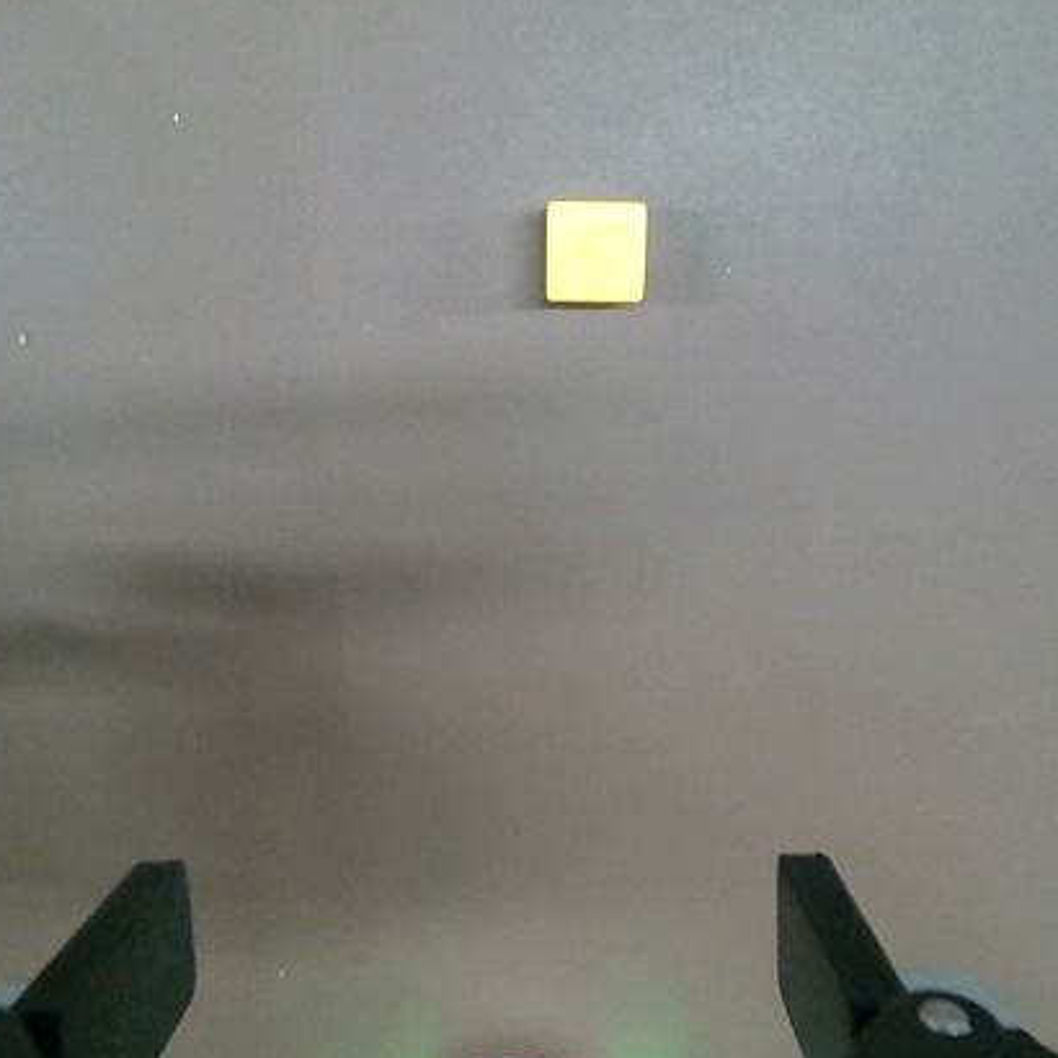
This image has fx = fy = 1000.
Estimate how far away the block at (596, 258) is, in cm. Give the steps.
Actual size ≈ 5.2 cm
Edge pixels: (596, 202), (596, 305)
Size in the image = 305 - 202 = 103 px
Depth = focal length × actual size / size in the image = 1000 × 5.2 / 103 = 50.5 cm
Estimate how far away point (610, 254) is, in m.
0.51
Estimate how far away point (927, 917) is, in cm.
65.8
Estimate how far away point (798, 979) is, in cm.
14.1
